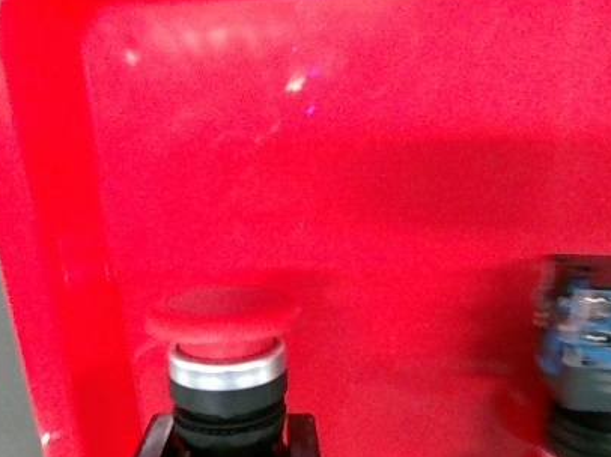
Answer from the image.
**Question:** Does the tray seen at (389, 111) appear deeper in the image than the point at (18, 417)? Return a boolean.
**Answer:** false

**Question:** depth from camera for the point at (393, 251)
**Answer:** 19.0 centimetres

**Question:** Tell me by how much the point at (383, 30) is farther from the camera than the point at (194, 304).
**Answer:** 2.6 centimetres

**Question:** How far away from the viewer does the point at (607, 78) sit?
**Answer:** 17.2 centimetres

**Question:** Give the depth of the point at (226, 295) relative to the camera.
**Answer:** 15.0 centimetres

